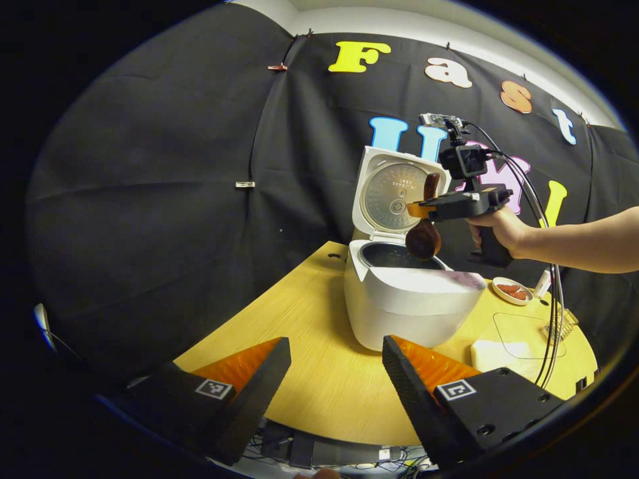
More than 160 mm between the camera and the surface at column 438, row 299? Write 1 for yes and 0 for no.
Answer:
1
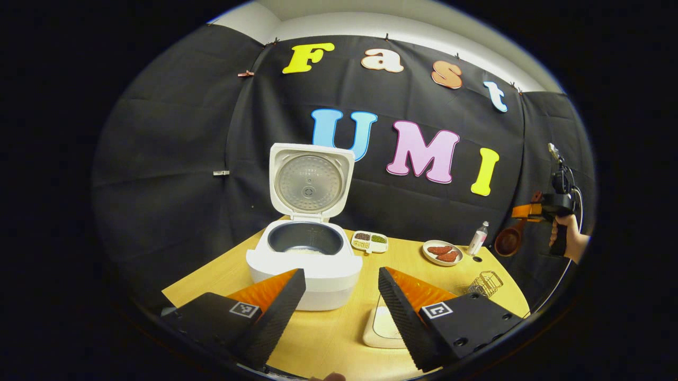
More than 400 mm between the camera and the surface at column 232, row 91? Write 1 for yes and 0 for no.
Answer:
1
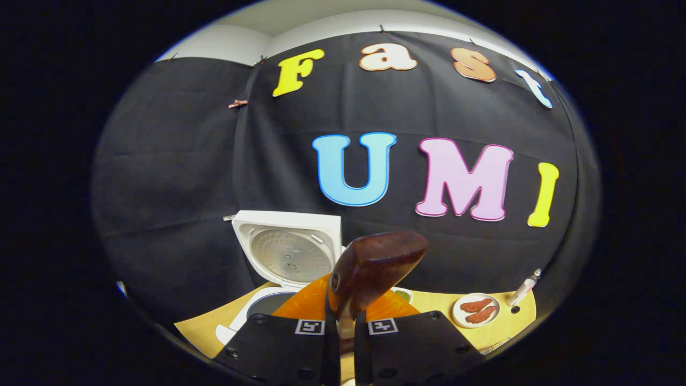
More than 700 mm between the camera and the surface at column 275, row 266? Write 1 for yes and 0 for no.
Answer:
0
